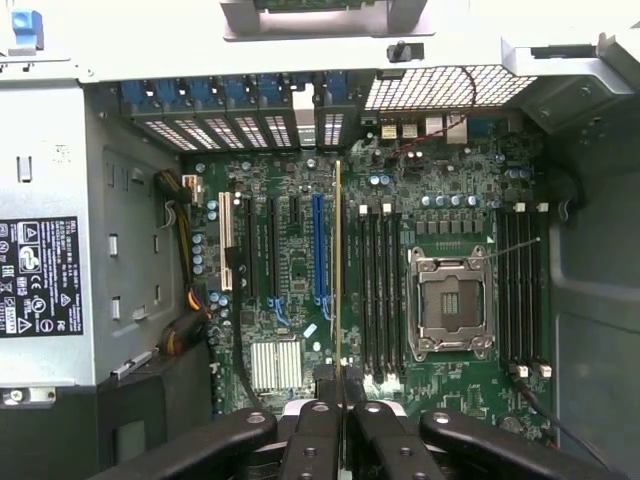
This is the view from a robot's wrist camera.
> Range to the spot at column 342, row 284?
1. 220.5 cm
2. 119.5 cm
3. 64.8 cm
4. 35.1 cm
4
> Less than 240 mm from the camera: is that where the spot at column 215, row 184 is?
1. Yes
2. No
2
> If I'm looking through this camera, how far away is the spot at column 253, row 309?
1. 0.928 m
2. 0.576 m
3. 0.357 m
3
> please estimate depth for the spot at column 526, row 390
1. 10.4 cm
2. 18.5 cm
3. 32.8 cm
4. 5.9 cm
3
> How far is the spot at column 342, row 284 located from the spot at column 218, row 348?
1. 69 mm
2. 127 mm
2
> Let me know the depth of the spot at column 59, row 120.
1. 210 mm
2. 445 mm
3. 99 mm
1
